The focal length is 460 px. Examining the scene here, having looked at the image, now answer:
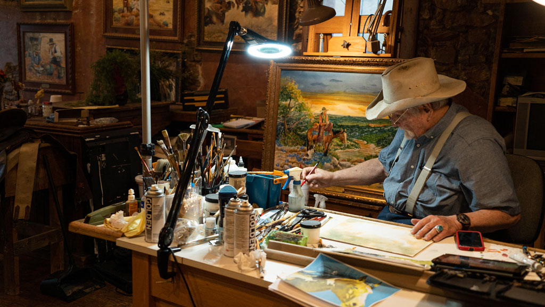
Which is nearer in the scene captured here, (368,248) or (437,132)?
(368,248)

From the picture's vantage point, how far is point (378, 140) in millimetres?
3520

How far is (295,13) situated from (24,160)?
273cm

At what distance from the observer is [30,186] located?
3.10 metres

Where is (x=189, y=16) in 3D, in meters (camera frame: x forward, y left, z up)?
(5.08, 0.92, 1.52)

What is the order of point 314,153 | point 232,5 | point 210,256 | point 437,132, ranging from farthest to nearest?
point 232,5, point 314,153, point 437,132, point 210,256

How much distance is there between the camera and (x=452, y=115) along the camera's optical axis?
2322 mm

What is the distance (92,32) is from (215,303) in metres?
5.14

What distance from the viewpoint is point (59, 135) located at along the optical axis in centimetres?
349

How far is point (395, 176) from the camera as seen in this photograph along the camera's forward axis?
248 cm

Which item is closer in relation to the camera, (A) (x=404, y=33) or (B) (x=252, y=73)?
(A) (x=404, y=33)

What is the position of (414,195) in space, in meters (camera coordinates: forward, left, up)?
(2.32, -0.72, -0.21)

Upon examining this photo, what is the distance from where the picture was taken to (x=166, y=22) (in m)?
5.22

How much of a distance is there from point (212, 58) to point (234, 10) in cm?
57

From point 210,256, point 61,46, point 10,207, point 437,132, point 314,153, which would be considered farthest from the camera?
point 61,46

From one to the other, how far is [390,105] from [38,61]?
5.80 metres

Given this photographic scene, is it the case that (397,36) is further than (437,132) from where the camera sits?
Yes

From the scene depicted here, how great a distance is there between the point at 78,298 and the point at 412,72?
265 centimetres

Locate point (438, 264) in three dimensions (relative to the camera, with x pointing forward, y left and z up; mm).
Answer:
(1517, -548, -365)

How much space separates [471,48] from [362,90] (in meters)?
0.96

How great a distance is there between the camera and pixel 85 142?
11.0 feet

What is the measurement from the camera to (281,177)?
2.27m

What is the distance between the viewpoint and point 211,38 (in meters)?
4.95
